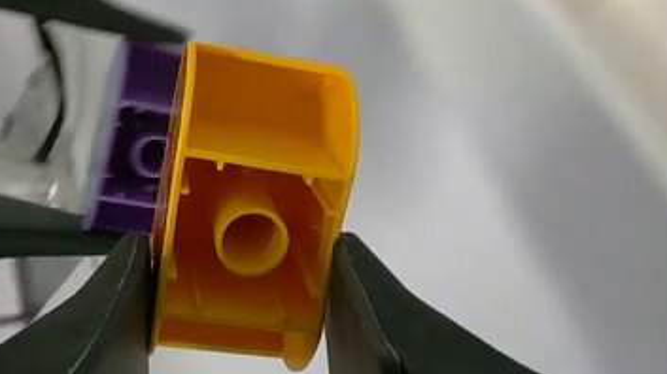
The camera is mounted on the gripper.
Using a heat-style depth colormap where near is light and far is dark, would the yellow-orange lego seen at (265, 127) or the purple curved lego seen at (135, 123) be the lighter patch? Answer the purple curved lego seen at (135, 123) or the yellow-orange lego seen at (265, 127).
the yellow-orange lego
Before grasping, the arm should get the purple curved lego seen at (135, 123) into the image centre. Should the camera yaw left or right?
left
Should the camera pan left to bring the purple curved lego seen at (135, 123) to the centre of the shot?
yes
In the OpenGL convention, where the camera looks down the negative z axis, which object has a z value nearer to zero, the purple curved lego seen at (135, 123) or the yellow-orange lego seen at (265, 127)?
the yellow-orange lego
